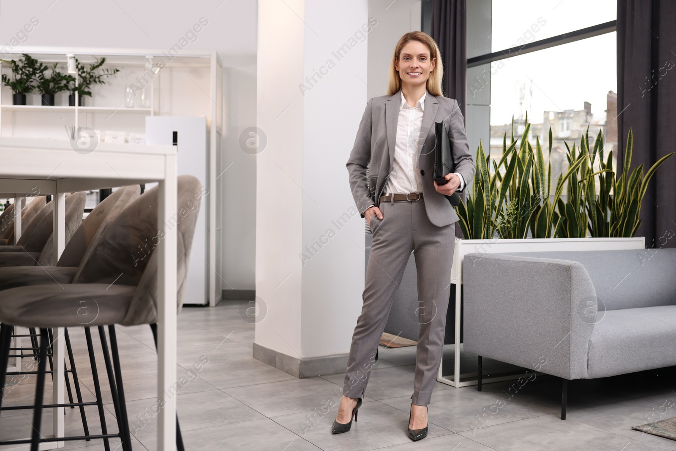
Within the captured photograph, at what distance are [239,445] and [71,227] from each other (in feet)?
3.24

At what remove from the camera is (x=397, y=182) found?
209 cm

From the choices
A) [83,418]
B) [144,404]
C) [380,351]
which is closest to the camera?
[83,418]

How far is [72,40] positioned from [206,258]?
7.78ft

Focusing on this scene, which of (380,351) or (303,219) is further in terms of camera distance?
(380,351)

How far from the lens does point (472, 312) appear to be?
2.55 meters

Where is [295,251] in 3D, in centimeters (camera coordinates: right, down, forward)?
(-21, 13, 281)

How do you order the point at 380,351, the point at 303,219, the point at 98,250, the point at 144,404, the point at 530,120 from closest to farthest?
the point at 98,250 < the point at 144,404 < the point at 303,219 < the point at 380,351 < the point at 530,120

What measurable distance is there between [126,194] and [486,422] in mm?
1490

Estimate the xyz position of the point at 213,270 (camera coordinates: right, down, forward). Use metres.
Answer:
(-1.06, 0.39, 4.96)

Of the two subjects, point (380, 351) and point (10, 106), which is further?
point (10, 106)

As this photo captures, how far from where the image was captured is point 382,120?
2133 mm

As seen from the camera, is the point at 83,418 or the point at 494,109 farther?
the point at 494,109

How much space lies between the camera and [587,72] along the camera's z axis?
4.55 meters

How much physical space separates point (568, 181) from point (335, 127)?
145 centimetres

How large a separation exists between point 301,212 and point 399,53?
936 millimetres

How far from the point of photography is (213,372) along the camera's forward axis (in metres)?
2.82

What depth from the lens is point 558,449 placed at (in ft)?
6.12

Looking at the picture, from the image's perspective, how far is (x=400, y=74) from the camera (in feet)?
7.06

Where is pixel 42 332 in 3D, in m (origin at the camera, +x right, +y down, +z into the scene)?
(-0.67, 0.24, 1.32)

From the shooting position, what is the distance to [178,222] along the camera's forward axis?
45.8 inches

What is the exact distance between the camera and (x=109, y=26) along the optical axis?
209 inches

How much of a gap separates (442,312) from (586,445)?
624 millimetres
